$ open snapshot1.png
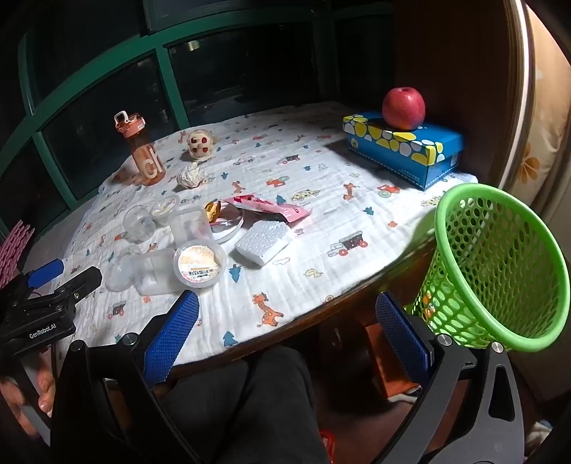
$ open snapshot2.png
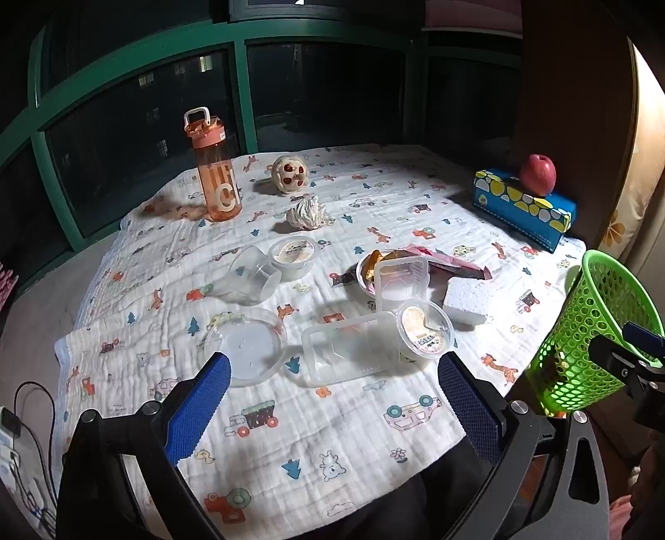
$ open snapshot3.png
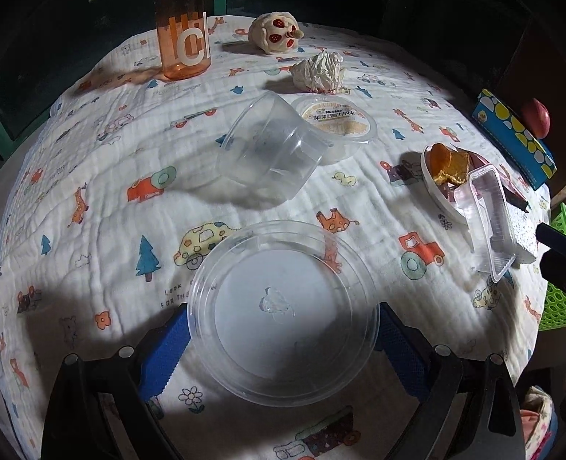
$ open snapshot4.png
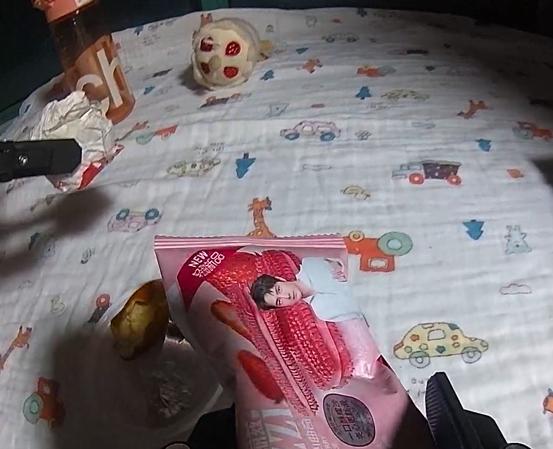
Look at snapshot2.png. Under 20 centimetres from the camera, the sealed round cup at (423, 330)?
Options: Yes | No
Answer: No
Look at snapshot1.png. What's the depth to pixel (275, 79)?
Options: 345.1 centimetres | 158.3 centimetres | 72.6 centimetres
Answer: 72.6 centimetres
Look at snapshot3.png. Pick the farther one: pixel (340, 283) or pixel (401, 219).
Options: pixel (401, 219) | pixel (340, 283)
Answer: pixel (401, 219)
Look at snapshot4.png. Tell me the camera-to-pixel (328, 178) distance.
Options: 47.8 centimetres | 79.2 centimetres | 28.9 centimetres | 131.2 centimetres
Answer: 28.9 centimetres
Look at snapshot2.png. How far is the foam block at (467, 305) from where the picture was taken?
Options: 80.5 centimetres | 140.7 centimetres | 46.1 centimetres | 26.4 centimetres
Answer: 26.4 centimetres
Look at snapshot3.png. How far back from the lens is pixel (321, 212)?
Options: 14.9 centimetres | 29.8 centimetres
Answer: 14.9 centimetres
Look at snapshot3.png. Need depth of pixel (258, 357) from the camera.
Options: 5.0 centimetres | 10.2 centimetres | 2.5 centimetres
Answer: 10.2 centimetres
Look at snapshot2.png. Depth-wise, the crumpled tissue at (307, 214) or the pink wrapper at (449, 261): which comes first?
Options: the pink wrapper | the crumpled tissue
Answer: the pink wrapper
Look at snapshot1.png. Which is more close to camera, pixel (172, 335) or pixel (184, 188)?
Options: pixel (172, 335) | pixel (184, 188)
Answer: pixel (172, 335)
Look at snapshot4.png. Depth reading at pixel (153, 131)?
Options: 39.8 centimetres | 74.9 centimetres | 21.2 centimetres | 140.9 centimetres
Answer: 39.8 centimetres
